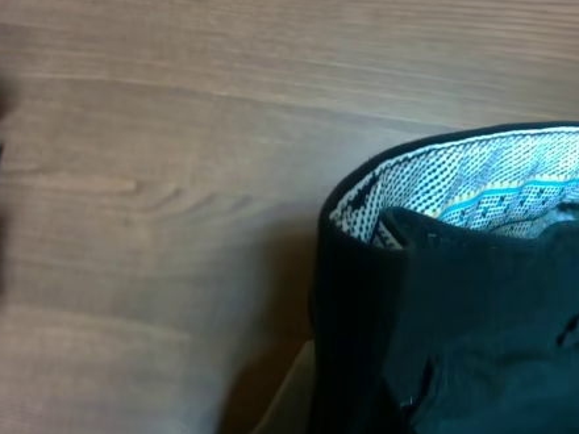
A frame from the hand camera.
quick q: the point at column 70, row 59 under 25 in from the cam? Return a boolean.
true
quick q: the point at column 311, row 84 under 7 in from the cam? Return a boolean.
false
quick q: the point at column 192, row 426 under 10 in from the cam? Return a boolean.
false
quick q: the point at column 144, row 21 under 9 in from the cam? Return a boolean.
false
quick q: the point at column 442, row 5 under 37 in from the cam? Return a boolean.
true
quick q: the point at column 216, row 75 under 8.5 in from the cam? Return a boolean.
false
